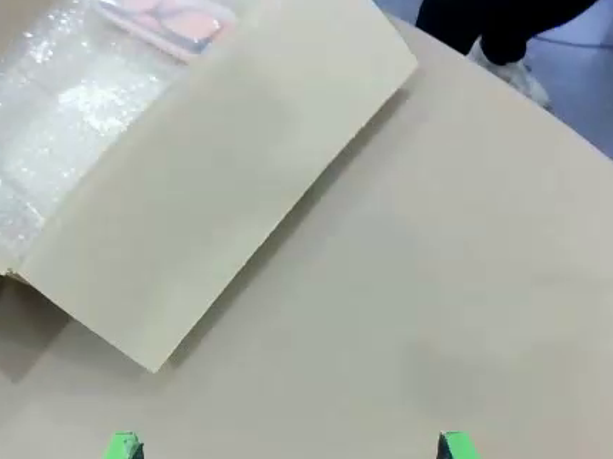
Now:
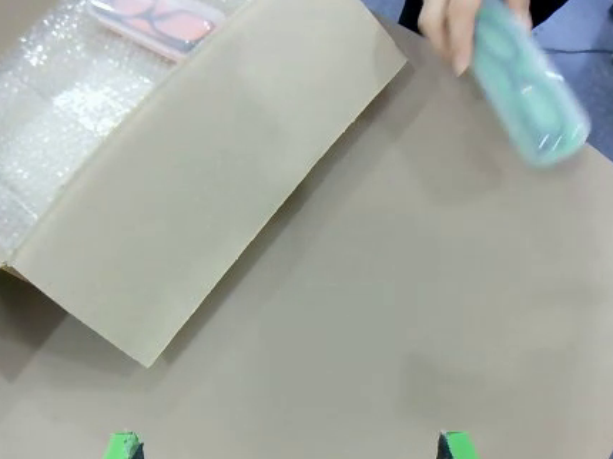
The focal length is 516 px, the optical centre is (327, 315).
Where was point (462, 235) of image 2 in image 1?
[471, 242]
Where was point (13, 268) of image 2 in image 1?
[18, 275]
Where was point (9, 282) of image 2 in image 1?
[14, 286]
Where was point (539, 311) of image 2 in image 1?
[546, 319]
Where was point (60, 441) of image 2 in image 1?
[66, 442]
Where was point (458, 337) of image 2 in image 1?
[464, 344]
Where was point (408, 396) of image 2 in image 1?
[413, 403]
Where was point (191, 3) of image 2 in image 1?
[199, 0]
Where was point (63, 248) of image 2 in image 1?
[69, 254]
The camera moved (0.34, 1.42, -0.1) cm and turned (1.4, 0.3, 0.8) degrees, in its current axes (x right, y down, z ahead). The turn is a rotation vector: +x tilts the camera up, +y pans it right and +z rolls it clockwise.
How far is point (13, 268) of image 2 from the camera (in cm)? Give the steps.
Same point in image 1: (18, 275)
Lens distortion: too large to triangulate
Depth ≈ 30.2 cm
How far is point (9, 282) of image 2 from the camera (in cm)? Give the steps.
Same point in image 1: (14, 286)
Lens distortion: too large to triangulate
Depth ≈ 39.5 cm
